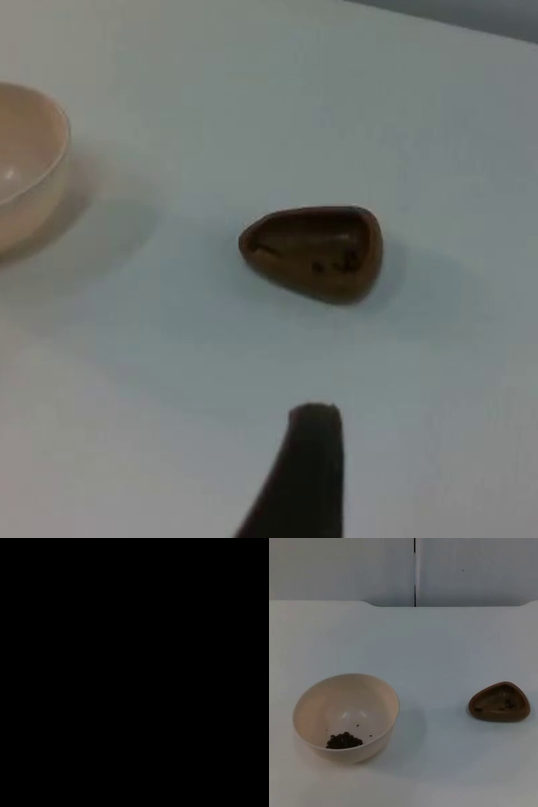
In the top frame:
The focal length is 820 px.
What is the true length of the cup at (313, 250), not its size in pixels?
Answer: It's 9.2 cm long.
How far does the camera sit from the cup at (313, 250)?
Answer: It's about 54.9 cm away.
